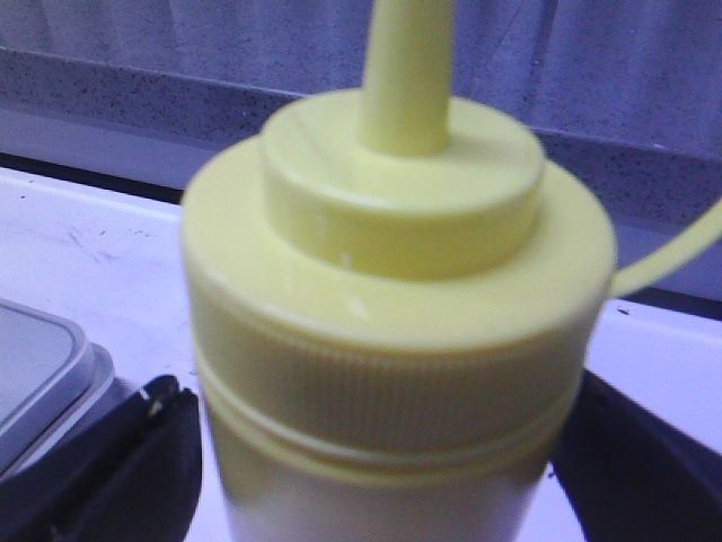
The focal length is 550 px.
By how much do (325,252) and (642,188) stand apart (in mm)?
263

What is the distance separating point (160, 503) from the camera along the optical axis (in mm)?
98

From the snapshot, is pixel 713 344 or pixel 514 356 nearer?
pixel 514 356

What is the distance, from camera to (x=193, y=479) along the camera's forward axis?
0.369 feet

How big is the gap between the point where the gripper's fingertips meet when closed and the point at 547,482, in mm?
149

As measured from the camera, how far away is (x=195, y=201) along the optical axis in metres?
0.076

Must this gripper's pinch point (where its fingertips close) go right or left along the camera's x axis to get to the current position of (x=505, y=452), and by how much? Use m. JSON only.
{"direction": "right", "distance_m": 0.017}

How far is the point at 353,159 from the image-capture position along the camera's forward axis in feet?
0.232

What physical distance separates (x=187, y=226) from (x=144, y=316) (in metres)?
0.248

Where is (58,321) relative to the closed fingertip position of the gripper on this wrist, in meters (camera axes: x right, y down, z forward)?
(-0.131, -0.005, 0.122)

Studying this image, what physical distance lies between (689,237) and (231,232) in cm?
8.2

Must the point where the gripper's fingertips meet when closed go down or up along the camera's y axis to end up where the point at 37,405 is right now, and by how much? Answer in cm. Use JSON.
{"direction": "down", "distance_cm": 2.3}

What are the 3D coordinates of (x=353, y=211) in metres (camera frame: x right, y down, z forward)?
(0.000, -0.005, 0.063)

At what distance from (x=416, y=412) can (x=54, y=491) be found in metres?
0.049

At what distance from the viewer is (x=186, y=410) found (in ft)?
0.357

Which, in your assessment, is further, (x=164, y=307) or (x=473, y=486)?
(x=164, y=307)

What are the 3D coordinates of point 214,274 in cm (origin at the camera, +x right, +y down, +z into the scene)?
(-1.7, 0.2, 6.6)

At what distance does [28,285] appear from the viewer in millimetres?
318

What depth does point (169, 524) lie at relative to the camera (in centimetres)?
10.2

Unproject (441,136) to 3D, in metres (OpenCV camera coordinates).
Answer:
(0.011, -0.016, 0.075)

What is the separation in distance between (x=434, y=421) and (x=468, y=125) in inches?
1.68

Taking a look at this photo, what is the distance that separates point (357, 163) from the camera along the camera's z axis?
7.0 cm

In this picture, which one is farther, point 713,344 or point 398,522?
point 713,344

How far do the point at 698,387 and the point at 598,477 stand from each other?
22.4 cm

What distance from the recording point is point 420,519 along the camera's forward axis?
0.255ft
